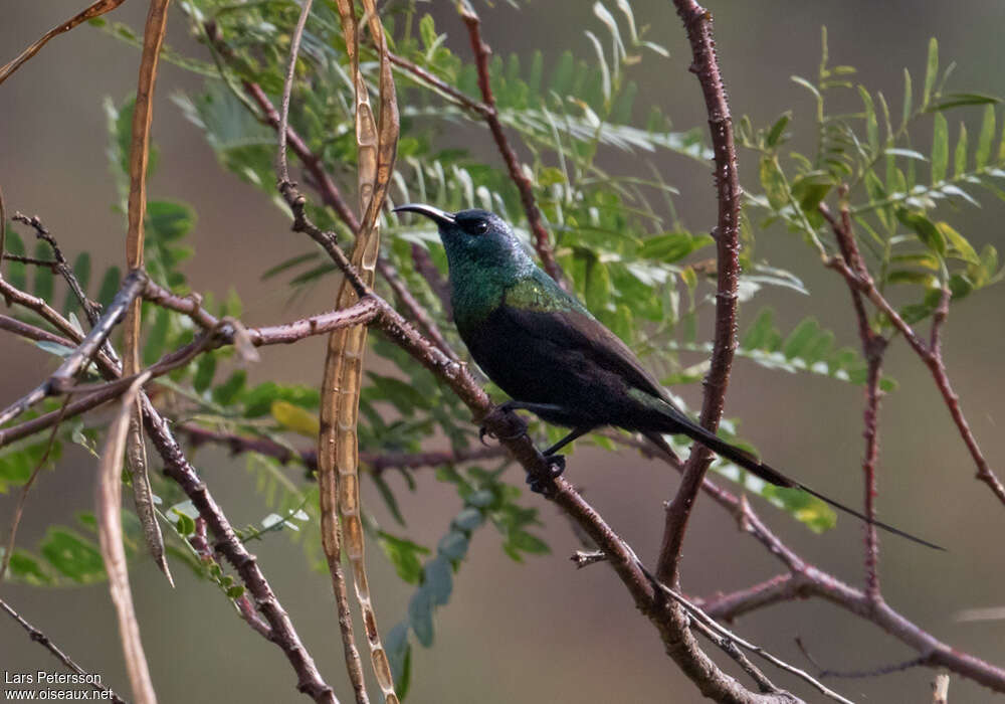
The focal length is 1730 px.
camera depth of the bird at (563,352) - 576 mm
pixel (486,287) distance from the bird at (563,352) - 38 mm
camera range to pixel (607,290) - 595 mm
